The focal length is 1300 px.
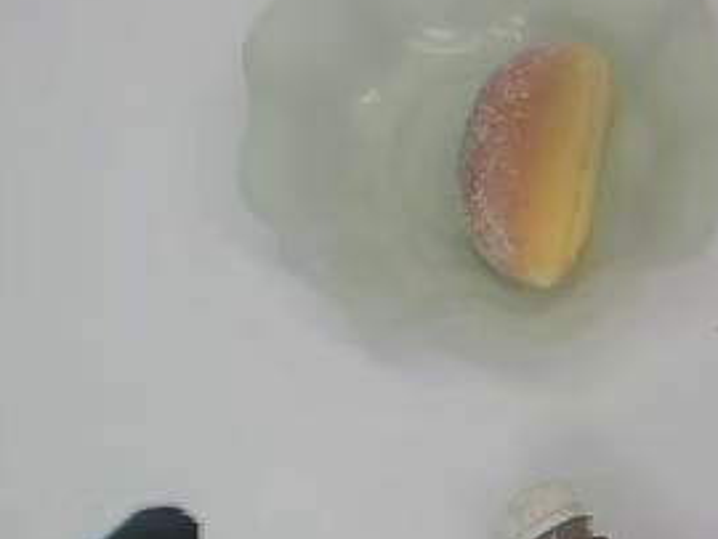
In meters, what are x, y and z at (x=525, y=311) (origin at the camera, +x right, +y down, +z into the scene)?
(0.072, 0.019, 0.563)

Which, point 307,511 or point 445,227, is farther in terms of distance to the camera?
point 445,227

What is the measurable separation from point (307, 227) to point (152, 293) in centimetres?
8.2

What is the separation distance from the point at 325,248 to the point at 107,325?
0.10m

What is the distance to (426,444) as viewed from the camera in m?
0.55

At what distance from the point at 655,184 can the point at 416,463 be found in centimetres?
16.0

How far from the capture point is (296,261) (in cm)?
59.2

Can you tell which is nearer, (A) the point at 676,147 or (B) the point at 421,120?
(A) the point at 676,147

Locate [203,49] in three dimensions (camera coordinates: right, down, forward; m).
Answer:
(-0.074, -0.107, 0.642)

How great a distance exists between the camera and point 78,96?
63.9 centimetres

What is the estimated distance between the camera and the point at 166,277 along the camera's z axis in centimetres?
59.6

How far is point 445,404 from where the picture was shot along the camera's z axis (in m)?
0.56

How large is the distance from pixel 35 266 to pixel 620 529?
28.3 cm

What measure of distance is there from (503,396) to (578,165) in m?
0.10

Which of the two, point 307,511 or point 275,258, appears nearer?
point 307,511

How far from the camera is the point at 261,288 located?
589 millimetres

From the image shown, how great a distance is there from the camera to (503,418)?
0.55 m

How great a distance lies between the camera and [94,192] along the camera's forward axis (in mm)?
617

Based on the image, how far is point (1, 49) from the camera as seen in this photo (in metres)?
0.65

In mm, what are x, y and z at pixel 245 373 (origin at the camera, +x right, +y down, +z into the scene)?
(-48, 45, 574)

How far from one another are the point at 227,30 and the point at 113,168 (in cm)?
8.9
